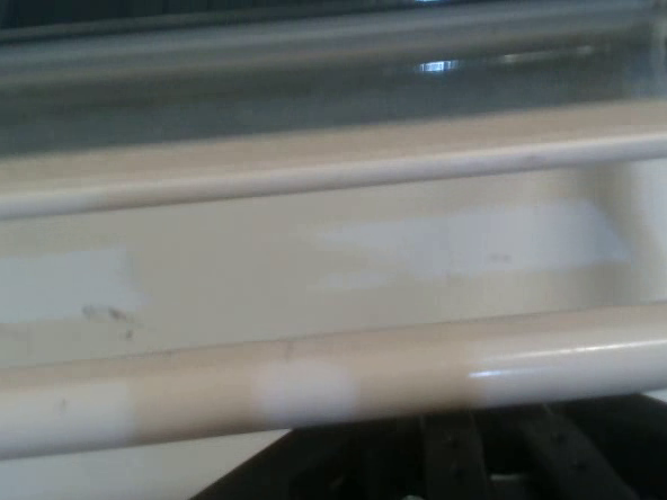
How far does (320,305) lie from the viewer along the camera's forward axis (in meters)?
0.323

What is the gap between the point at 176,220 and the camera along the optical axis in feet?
1.059

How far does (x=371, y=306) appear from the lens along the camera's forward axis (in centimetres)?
32.4

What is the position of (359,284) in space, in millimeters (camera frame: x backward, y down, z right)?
(-327, 17, 13)

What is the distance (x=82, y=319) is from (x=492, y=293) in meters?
0.193

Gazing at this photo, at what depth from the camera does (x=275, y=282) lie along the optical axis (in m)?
0.323

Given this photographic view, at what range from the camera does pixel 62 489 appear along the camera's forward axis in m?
0.286

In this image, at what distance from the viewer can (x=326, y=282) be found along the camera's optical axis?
1.068 ft

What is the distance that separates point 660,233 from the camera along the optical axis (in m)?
0.347

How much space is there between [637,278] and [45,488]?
286 mm

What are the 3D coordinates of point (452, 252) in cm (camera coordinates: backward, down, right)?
(-33.6, 0.1, 5.8)

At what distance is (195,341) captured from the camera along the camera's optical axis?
31.4 centimetres

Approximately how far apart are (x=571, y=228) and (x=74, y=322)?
243mm

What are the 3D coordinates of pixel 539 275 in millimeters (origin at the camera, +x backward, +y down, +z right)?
(-336, 12, 100)

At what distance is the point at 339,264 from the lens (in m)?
0.328

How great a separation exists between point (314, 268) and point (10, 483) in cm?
16.0

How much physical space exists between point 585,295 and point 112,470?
23.1cm
